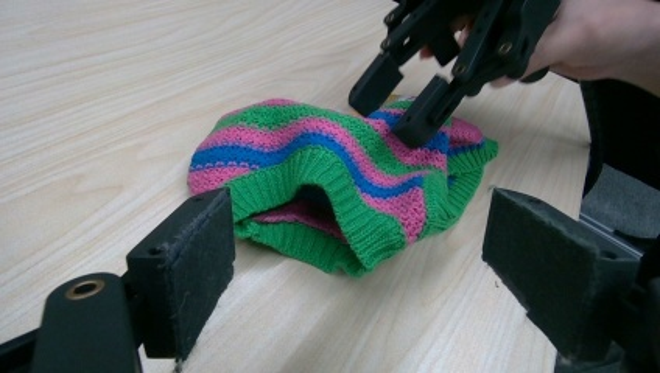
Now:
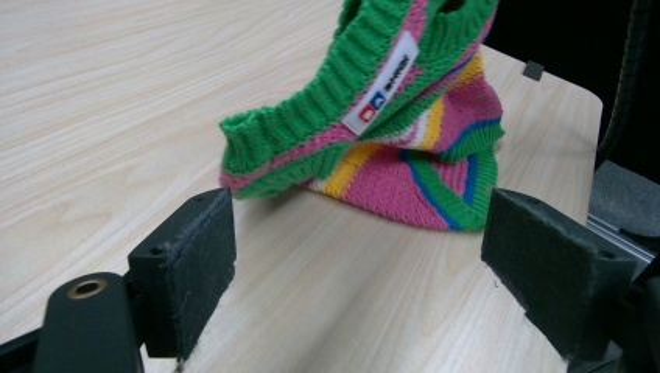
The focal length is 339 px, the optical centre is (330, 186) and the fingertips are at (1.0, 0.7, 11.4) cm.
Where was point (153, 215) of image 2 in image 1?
[162, 189]
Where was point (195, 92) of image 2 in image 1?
[202, 77]
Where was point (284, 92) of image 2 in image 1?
[289, 79]
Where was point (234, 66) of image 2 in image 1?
[240, 53]
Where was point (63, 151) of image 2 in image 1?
[74, 128]
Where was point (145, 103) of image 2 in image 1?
[154, 85]
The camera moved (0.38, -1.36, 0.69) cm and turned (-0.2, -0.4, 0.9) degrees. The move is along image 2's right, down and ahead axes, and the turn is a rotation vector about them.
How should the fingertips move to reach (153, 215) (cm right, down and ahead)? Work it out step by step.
Same point in image 1: (162, 189)
Lens distortion: small
With the camera's turn undone = (162, 189) rotated by (0.2, 0.4, -0.9) degrees = (165, 190)
Shift in y = 190 - 215 = -25 px
Pixels from centre = 190 - 186 = 4 px
Depth = (focal length · move down - pixels from centre · move ahead) / shift = (339 · (-1.36) - 4 · 0.69) / (-25) = (-461.04 - 2.76) / (-25) = -463.8 / (-25) = 18.6 cm
Right of the camera = (x - centre x) · depth / focal length = (153 - 330) · 18.6 / 339 = -9.7 cm
Down from the camera = (y - centre y) · depth / focal length = (215 - 186) · 18.6 / 339 = 1.6 cm
From the fingertips = (right, down, depth) - fingertips = (-9.7, 1.6, 18.6) - (1.0, 0.7, 11.4) = (-10.7, 0.9, 7.2) cm
Between the fingers? no
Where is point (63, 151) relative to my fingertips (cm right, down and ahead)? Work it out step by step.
Same point in image 1: (74, 128)
Lens distortion: small
With the camera's turn undone = (74, 128) rotated by (0.2, 0.4, -0.9) degrees = (77, 131)
Shift in y = 131 - 151 = -20 px
Pixels from centre = 131 - 186 = -55 px
Depth = (focal length · move down - pixels from centre · move ahead) / shift = (339 · (-1.36) - (-55) · 0.69) / (-20) = (-461.04 - (-37.95)) / (-20) = -423.09 / (-20) = 21.2 cm
Right of the camera ≈ -16.9 cm
Down from the camera ≈ -2.2 cm
From the fingertips = (right, down, depth) - fingertips = (-16.9, -2.2, 21.2) - (1.0, 0.7, 11.4) = (-17.9, -2.9, 9.8) cm
Between the fingers? no
